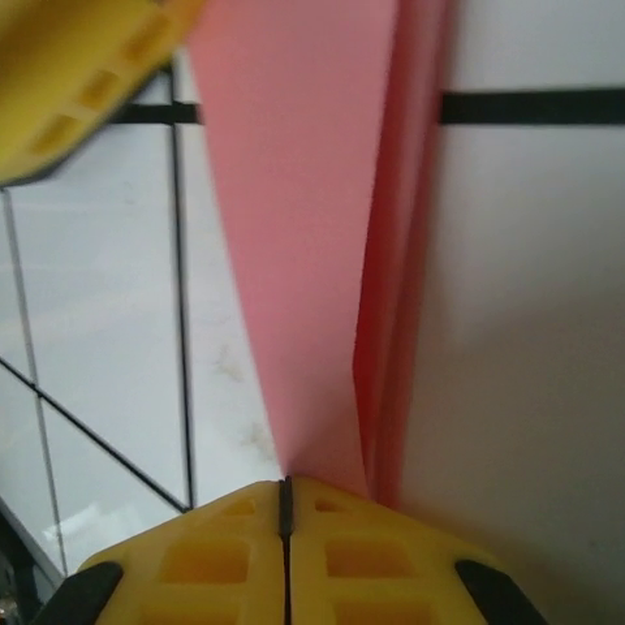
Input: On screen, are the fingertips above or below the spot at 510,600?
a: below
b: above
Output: b
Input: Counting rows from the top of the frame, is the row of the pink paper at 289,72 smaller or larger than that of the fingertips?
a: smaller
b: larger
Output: a
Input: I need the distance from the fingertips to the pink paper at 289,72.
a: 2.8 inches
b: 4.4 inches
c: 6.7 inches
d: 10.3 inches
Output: a
